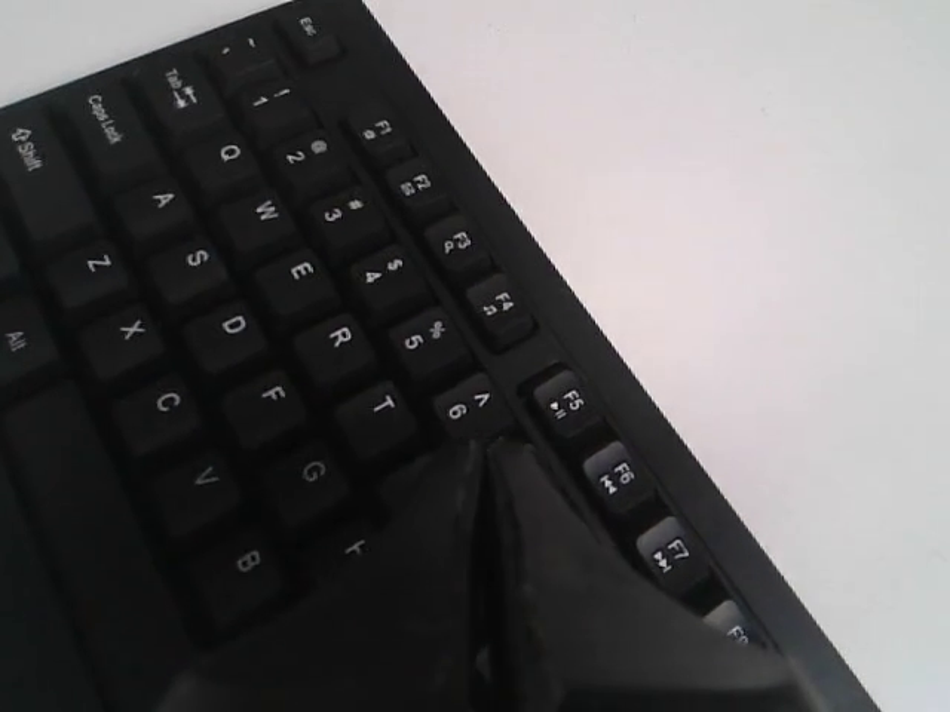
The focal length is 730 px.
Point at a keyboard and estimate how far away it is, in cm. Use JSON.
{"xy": [275, 289], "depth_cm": 17.0}
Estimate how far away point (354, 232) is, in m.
0.179
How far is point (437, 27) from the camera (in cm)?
24.3
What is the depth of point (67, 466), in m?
0.150
